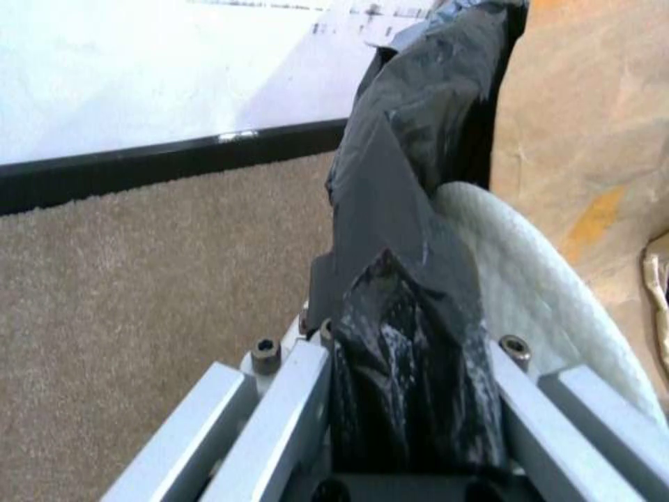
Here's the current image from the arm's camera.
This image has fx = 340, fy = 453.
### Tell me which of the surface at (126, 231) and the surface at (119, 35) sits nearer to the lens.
The surface at (119, 35) is closer.

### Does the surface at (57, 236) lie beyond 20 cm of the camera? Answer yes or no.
Yes.

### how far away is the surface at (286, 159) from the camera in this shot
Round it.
It's roughly 54 cm from the lens.

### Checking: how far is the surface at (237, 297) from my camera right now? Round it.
Around 44 cm.

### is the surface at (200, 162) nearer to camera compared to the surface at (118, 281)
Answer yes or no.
No.

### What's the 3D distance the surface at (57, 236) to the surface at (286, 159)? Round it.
That's roughly 30 cm.

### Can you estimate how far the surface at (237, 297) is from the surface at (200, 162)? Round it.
Straight line: 15 cm.

